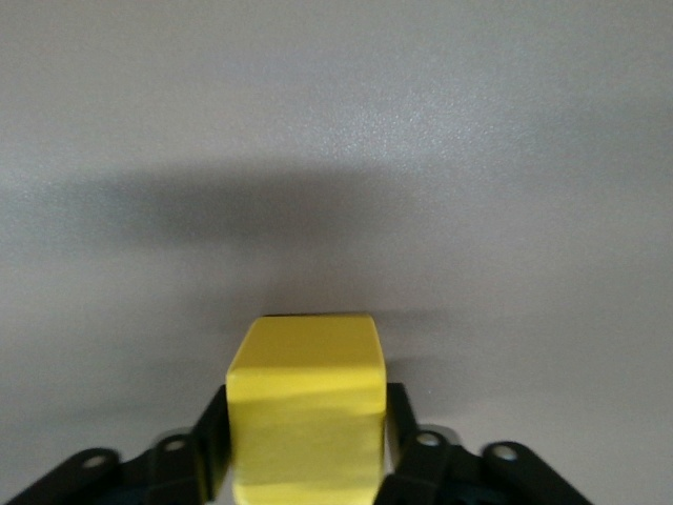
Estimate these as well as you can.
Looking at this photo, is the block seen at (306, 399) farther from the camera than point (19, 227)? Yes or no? No
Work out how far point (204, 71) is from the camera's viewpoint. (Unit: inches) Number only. 5.9
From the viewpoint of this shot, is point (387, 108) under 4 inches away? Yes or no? No
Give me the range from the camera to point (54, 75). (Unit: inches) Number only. 5.8
